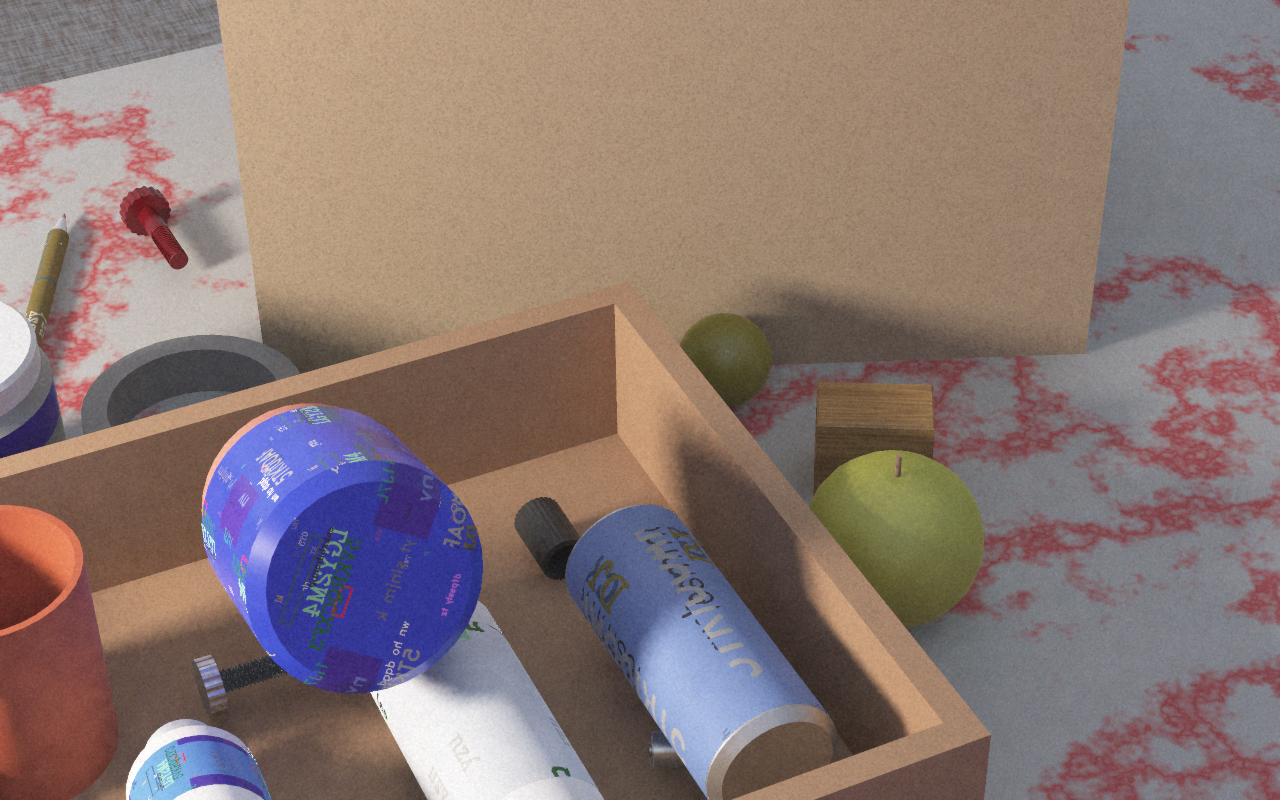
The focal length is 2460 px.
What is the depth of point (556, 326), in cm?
104.7
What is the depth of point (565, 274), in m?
1.10
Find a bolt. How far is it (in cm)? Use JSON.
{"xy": [229, 680], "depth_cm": 95.8}
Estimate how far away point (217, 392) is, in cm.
113.0
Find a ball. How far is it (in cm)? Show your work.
Location: (729, 355)
Edges: (704, 318), (760, 388)
Size in the image = sqrt((760 - 704)^2 + (388 - 318)^2) = 90 px
Actual size: about 4.0 cm
Distance = focal length * actual size / size in the image = 2460 * 4.0 / 90 = 109.3 cm
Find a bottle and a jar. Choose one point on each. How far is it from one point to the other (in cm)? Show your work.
Bottle: pixel (482, 726), depth: about 88.2 cm
Jar: pixel (340, 548), depth: about 85.1 cm
Difference in the image plane: about 8.1 cm
Depth difference = 88.2 - 85.1 = 3.1 cm
Straight-line distance = sqrt(difference in the image plane^2 + depth difference^2) = sqrt(8.1^2 + 3.1^2) = 8.7 cm
